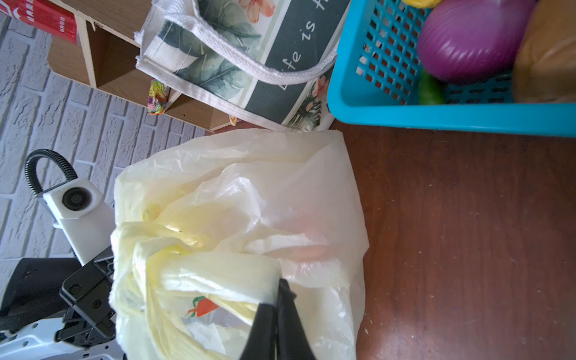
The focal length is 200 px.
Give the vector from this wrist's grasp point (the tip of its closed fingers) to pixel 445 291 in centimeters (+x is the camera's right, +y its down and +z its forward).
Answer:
(15.2, 4.7, 8.6)

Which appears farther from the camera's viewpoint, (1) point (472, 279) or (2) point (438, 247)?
(2) point (438, 247)

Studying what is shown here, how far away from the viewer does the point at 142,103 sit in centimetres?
56.2

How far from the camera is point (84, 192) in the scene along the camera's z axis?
212 mm

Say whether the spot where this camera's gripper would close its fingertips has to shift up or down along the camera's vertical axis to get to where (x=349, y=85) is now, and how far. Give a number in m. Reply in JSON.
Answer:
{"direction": "up", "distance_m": 0.128}

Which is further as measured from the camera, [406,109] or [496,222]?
[496,222]

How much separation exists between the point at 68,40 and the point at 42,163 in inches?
16.59

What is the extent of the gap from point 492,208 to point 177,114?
68.9cm

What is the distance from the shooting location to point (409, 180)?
0.717 feet

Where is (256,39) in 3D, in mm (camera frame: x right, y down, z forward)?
(-21, -135, 215)

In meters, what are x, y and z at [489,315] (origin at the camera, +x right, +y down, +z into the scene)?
(0.168, 0.103, 0.159)

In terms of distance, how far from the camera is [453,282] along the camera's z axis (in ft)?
0.583

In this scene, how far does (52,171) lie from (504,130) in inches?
34.86

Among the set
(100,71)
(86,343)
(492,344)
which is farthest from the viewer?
(100,71)

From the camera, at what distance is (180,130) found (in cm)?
79.7

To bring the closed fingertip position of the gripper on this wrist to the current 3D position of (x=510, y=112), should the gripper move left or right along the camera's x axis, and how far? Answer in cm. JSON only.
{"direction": "right", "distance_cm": 11.3}

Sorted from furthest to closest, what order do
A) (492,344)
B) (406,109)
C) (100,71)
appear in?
(100,71) > (492,344) > (406,109)

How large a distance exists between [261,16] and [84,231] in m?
0.277

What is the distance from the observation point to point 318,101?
0.283 meters

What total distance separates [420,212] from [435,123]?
0.392 feet

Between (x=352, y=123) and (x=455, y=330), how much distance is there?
185 millimetres

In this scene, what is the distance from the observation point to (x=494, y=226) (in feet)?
0.543

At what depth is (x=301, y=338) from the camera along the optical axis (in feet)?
0.202

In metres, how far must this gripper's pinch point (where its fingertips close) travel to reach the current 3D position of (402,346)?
0.192

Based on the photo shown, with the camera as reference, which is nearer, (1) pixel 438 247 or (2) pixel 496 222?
(2) pixel 496 222

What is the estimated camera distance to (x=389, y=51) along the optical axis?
0.670 feet

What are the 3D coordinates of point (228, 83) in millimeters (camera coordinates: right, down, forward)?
(-52, -95, 223)
